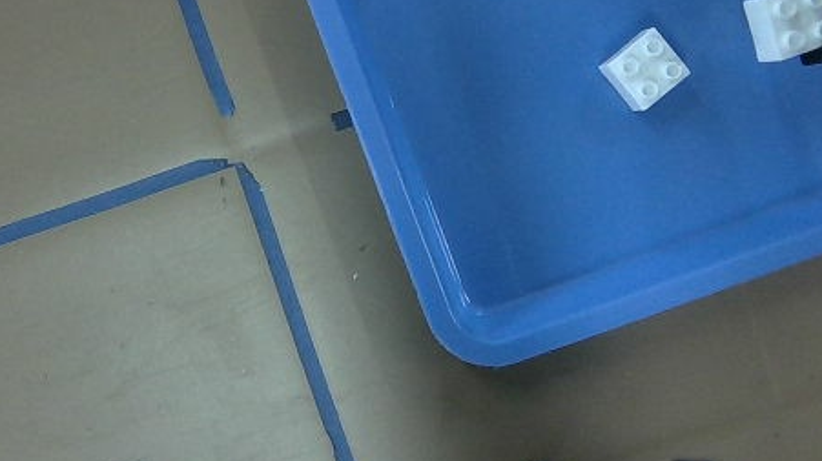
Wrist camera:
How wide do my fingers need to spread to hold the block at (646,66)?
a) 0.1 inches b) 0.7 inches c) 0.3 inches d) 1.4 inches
d) 1.4 inches
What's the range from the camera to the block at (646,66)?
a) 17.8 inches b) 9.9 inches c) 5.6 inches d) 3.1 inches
a) 17.8 inches
